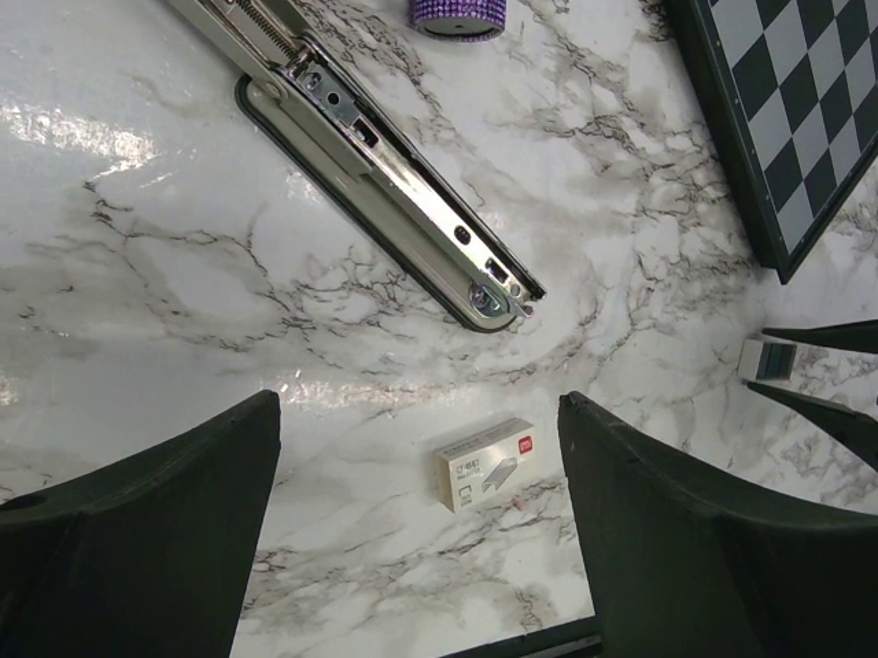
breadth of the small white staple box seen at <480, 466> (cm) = 3
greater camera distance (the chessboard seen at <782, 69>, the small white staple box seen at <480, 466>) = chessboard
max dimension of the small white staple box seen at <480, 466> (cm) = 6
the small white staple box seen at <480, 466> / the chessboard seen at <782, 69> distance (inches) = 12
